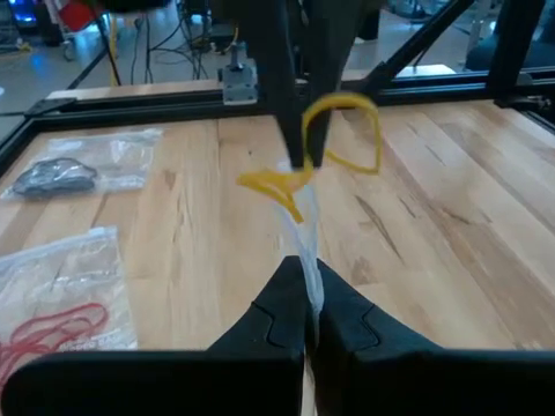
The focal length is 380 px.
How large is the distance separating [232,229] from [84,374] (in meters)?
0.338

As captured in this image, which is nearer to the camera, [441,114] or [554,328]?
[554,328]

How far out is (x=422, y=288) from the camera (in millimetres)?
305

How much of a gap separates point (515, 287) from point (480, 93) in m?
0.423

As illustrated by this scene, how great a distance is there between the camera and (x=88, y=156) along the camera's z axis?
1.616 ft

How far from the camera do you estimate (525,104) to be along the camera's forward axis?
1.957 ft

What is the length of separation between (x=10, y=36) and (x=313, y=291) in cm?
501.0

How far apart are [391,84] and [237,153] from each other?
0.309m

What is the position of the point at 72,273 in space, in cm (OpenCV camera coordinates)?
(-18.2, 5.8, 32.6)

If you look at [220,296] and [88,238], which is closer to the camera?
[220,296]

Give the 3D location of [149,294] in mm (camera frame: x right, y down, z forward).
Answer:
(-105, 71, 305)

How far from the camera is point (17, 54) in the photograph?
156.10 inches

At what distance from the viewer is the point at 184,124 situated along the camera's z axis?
572 millimetres

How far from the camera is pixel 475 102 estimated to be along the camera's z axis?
615 millimetres

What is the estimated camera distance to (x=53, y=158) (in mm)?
488

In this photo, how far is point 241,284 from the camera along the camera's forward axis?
31.2 centimetres

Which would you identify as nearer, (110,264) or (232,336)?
(232,336)
